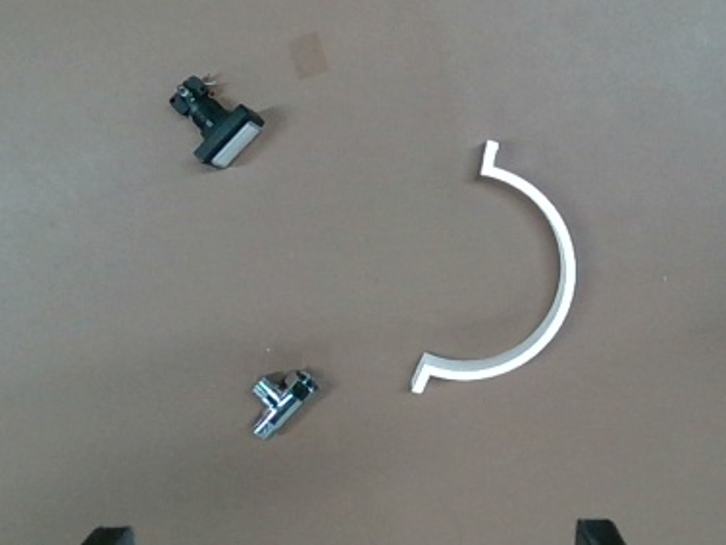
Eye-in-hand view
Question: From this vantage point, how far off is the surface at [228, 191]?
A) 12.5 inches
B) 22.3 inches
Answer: B

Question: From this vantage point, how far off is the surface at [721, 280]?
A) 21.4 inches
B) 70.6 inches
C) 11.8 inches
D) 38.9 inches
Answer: A

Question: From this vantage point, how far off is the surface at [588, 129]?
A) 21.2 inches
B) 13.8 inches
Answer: A

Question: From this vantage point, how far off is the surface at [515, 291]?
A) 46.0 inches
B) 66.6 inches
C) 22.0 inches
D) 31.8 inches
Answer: C

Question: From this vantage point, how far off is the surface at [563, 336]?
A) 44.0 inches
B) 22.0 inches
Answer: B

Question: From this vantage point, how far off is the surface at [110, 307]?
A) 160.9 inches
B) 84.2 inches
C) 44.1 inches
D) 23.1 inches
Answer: D

